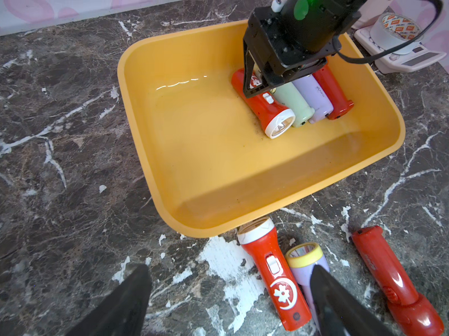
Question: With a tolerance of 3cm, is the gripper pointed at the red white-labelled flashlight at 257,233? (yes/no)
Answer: no

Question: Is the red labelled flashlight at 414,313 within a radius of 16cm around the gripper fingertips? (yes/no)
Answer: no

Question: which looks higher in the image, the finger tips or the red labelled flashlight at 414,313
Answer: The finger tips are higher in the image.

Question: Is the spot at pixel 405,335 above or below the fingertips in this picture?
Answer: In the picture, the spot at pixel 405,335 is below the fingertips.

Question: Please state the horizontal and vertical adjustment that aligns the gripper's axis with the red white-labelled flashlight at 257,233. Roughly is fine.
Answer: It's 3cm to the right and 7cm down in the gripper's frame.

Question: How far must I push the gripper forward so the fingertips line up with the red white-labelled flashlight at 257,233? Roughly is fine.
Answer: 10cm from the fingertips.

